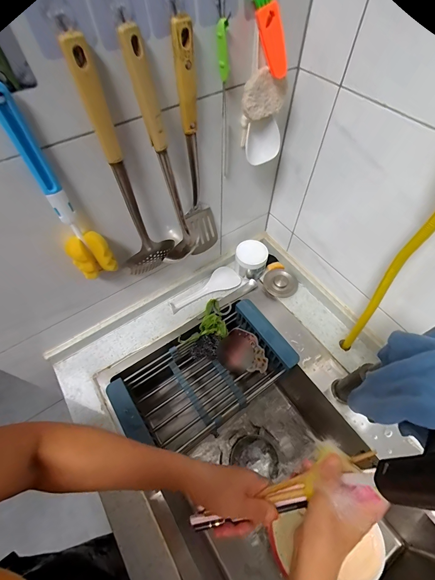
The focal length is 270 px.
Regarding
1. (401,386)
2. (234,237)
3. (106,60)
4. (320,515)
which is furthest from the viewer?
(234,237)

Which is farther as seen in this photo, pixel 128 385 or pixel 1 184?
pixel 128 385

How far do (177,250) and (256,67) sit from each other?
292mm

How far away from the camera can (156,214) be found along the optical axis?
1.708 feet

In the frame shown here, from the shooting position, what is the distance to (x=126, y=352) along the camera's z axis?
1.993 feet

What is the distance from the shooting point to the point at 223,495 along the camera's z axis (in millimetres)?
326

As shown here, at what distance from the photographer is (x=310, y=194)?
1.819 ft

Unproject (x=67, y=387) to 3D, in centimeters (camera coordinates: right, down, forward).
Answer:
(-30.9, 20.1, 55.6)

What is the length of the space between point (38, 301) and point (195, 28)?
45.7cm

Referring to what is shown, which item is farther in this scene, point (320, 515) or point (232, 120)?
point (232, 120)

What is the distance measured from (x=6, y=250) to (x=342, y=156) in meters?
0.556

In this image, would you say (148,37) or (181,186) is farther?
(181,186)

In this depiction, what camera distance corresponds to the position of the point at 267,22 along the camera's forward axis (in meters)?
0.331

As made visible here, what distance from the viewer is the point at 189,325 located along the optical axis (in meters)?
0.647

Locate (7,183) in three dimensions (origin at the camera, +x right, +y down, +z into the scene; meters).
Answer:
(-0.229, -0.116, 0.296)

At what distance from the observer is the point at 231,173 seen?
512 millimetres

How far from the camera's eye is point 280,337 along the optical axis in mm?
622

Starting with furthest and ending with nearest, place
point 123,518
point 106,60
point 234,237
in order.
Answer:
point 234,237, point 123,518, point 106,60

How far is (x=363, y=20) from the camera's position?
1.112 ft

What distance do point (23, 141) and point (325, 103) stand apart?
41.9cm

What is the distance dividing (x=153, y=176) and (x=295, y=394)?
2.085ft

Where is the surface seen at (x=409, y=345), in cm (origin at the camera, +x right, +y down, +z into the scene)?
(18.7, 5.4, 26.4)

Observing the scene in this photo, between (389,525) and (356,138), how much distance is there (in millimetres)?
809
